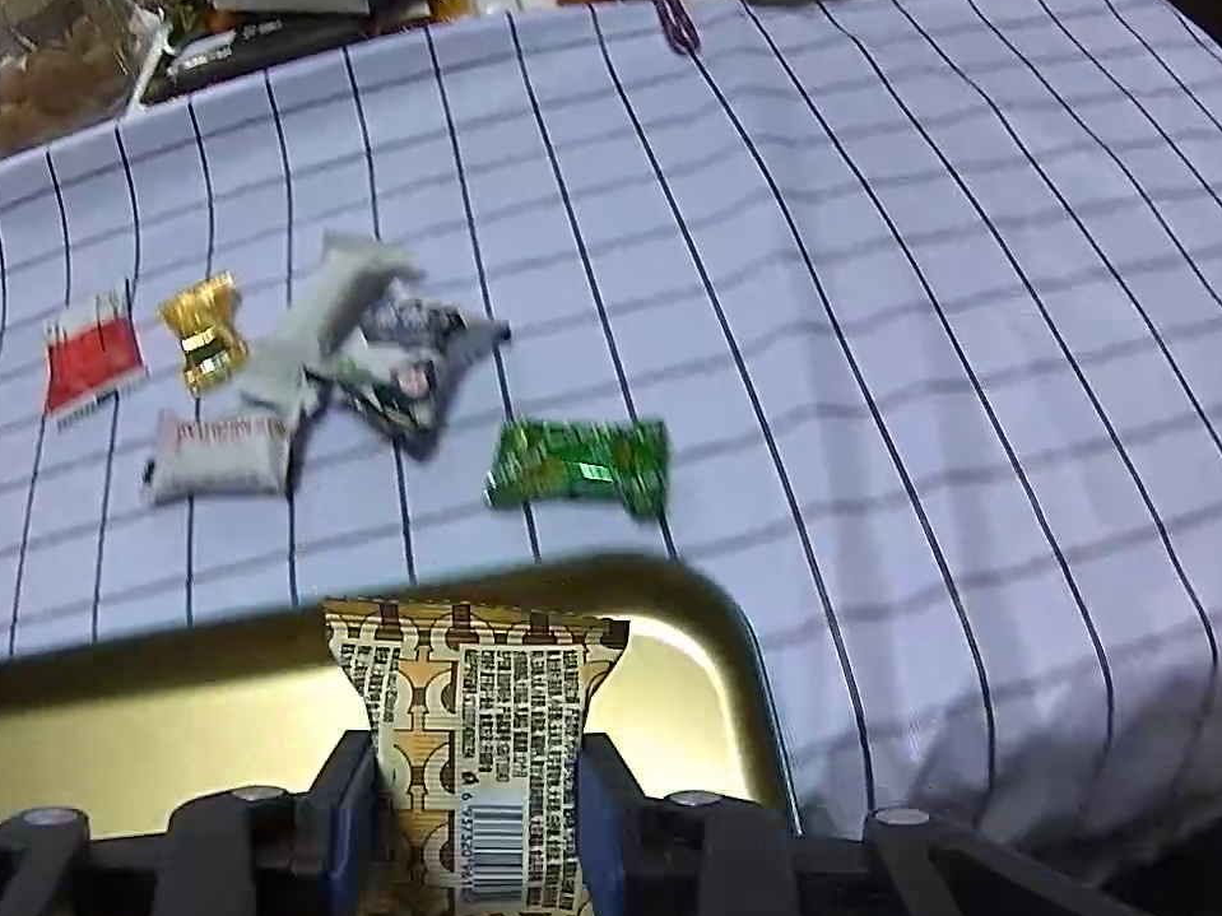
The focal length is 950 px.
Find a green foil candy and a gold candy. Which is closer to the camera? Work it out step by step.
Green foil candy: pixel (540, 461), depth ≈ 29.2 cm
Gold candy: pixel (201, 311), depth ≈ 36.4 cm
Compare the depths: 29.2 < 36.4
Closer to the camera: green foil candy
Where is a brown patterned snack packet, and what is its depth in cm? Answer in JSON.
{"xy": [477, 697], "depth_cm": 13.6}
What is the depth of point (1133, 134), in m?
0.32
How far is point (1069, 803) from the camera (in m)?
0.24
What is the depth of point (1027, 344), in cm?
28.2
